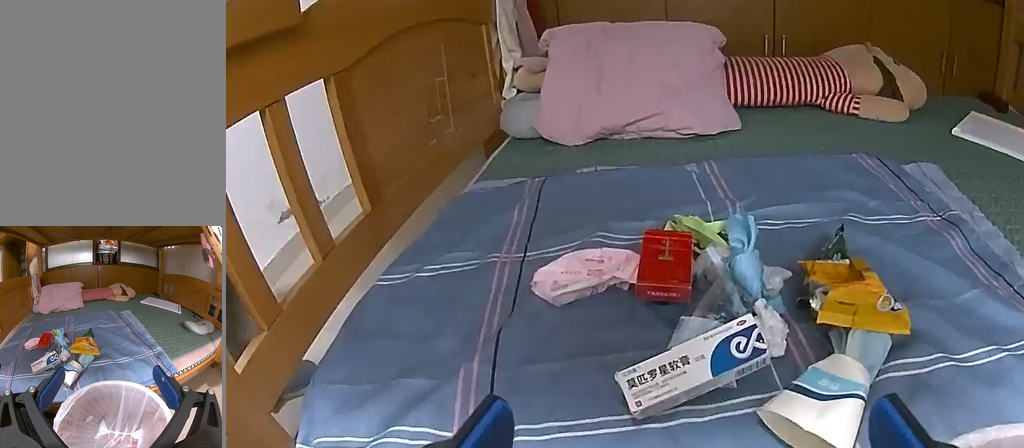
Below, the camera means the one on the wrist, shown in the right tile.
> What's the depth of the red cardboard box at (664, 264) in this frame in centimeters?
45.7 cm.
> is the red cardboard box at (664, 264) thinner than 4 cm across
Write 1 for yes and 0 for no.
0
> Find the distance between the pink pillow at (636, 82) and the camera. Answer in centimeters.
98.9 cm.
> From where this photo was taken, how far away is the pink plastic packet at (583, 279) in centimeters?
49.5 cm.
